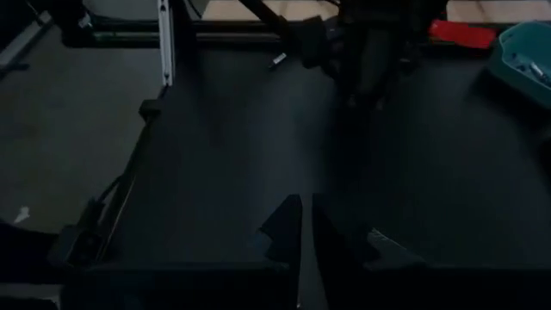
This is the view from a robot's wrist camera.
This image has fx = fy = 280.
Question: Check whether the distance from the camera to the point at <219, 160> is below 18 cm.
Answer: no

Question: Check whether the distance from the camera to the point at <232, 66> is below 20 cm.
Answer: no

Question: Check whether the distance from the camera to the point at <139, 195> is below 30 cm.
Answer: no

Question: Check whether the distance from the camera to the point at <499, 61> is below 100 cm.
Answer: yes

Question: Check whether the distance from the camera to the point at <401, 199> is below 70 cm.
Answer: yes

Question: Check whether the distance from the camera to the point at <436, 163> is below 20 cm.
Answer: no

